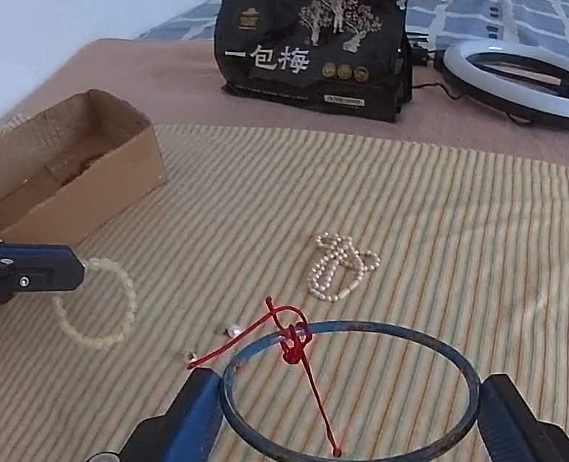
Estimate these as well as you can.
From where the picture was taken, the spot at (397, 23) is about 41.7 cm away.
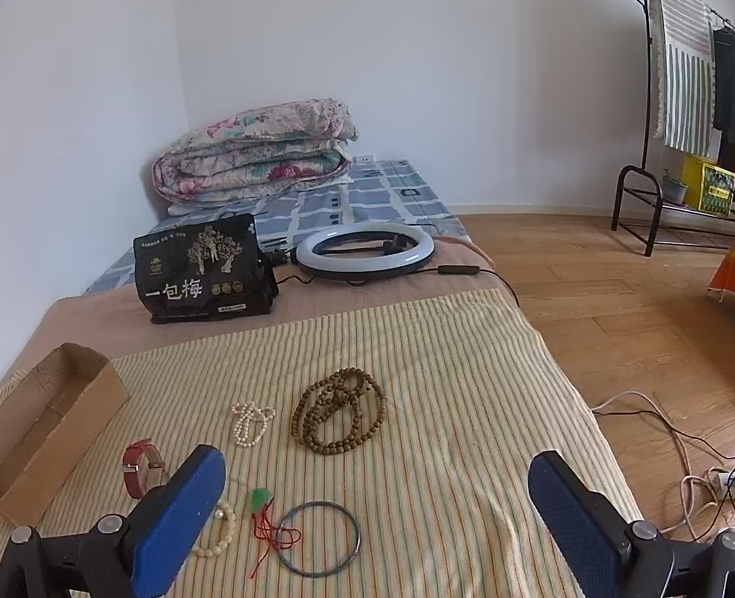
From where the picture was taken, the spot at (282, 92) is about 146.4 cm away.
